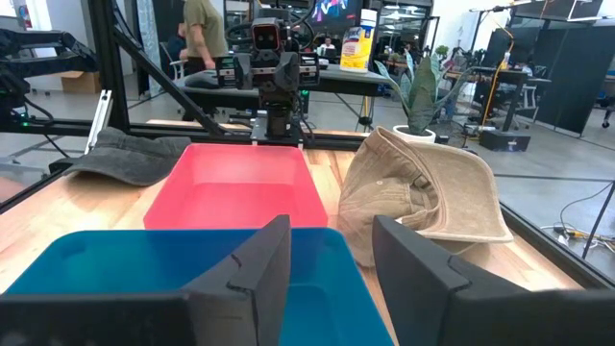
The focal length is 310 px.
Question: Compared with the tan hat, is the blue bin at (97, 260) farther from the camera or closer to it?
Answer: Closer.

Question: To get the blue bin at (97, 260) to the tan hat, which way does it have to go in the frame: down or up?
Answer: Up.

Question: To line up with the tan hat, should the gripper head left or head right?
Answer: Right.

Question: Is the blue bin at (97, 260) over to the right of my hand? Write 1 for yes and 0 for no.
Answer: 0

